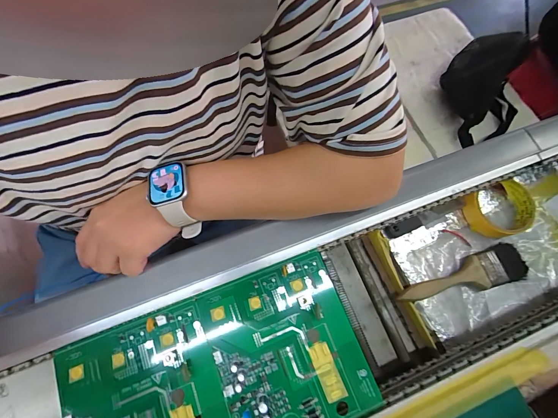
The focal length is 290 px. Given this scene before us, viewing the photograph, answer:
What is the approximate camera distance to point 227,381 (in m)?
0.274

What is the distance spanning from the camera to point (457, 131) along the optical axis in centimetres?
60.6

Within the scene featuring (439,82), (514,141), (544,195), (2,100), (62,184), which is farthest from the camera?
(439,82)

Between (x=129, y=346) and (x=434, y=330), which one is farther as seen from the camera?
(x=434, y=330)

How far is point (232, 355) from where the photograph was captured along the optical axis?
28.1 centimetres

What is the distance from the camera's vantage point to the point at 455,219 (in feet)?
1.399

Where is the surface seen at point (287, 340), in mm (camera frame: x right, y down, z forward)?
(8, 133, 288)

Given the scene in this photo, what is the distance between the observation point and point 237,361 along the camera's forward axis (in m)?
0.280

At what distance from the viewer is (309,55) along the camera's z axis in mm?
223

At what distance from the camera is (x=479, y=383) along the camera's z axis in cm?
27.6

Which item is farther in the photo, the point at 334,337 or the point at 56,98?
the point at 334,337

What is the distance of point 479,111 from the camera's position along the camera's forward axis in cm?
58.2

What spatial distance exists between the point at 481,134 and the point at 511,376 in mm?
483

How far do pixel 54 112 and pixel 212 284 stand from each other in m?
0.197

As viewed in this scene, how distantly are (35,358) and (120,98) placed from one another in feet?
0.853

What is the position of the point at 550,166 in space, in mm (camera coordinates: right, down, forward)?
(419, -65, 441)

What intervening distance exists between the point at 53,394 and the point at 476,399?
0.479 meters

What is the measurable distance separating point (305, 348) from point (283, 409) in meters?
0.057

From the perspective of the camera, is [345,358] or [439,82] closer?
[345,358]

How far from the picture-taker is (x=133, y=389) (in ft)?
0.880

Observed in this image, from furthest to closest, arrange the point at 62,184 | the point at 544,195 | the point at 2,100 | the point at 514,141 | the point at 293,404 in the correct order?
1. the point at 544,195
2. the point at 514,141
3. the point at 293,404
4. the point at 62,184
5. the point at 2,100

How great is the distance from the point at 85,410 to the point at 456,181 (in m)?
0.433

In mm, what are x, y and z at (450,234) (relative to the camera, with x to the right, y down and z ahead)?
(249, 37, 416)
